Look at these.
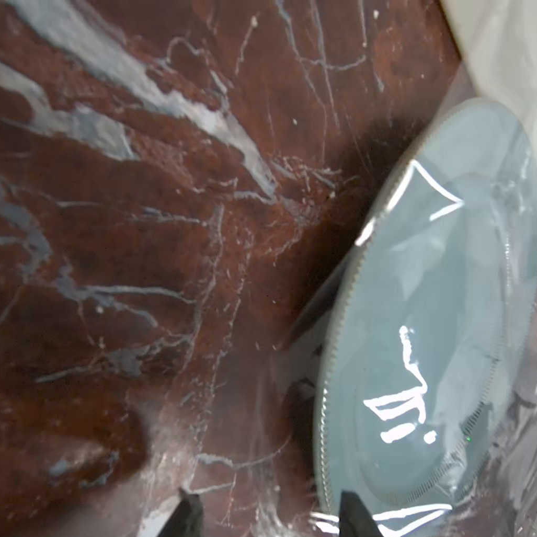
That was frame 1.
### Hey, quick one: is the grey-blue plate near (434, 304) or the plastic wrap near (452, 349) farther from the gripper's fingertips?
plastic wrap

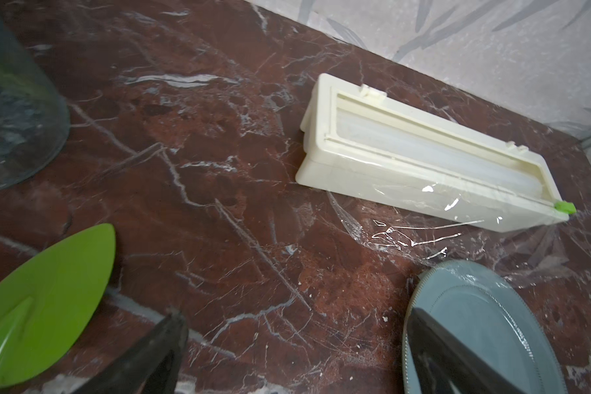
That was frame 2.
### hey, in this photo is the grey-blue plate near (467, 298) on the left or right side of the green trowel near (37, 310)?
right

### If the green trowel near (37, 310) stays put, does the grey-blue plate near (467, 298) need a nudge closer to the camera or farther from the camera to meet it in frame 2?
closer

